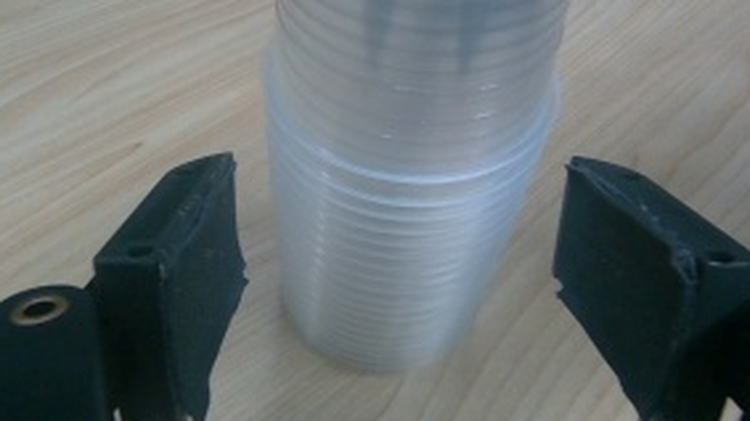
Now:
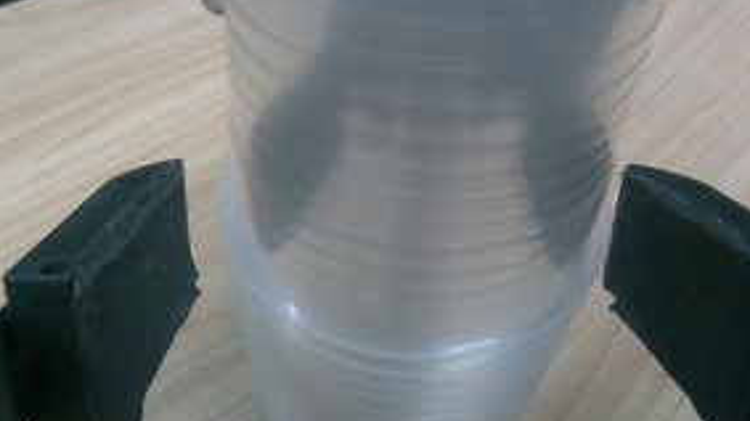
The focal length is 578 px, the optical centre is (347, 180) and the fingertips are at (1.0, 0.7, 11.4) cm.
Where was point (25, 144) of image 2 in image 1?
[62, 85]
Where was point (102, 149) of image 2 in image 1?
[132, 90]
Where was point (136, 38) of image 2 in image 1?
out of view
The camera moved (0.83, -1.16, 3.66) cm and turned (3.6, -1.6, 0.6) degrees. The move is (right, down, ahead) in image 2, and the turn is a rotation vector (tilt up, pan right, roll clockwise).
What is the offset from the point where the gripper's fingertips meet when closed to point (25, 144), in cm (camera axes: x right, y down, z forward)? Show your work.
In image 1: (62, 85)
Lens distortion: small
With the camera's turn undone = (62, 85) rotated by (-3.6, 1.6, -0.6) degrees = (83, 126)
Parallax in x = 83 - 25 = 58 px
Pixels from centre = 83 - 347 = -264 px
Depth = (focal length * move right - pixels from centre * move ahead) / parallax = (578 * 0.83 - (-264) * 3.66) / 58 = (479.74 - (-966.24)) / 58 = 1445.98 / 58 = 24.9 cm
Right of the camera ≈ -14.0 cm
Down from the camera ≈ -1.6 cm
Offset = (right, down, depth) - fingertips = (-14.0, -1.6, 24.9) - (1.0, 0.7, 11.4) = (-15.0, -2.3, 13.5) cm
Between the fingers? no
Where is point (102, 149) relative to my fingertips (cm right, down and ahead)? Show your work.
In image 1: (132, 90)
Lens distortion: small
With the camera's turn undone = (132, 90) rotated by (-3.6, 1.6, -0.6) degrees = (151, 130)
Parallax in x = 151 - 102 = 49 px
Pixels from centre = 151 - 347 = -196 px
Depth = (focal length * move right - pixels from centre * move ahead) / parallax = (578 * 0.83 - (-196) * 3.66) / 49 = (479.74 - (-717.36)) / 49 = 1197.1 / 49 = 24.4 cm
Right of the camera = (x - centre x) * depth / focal length = (102 - 347) * 24.4 / 578 = -10.3 cm
Down from the camera = (y - centre y) * depth / focal length = (149 - 180) * 24.4 / 578 = -1.3 cm
Offset = (right, down, depth) - fingertips = (-10.3, -1.3, 24.4) - (1.0, 0.7, 11.4) = (-11.3, -2.0, 13.0) cm
Between the fingers? no
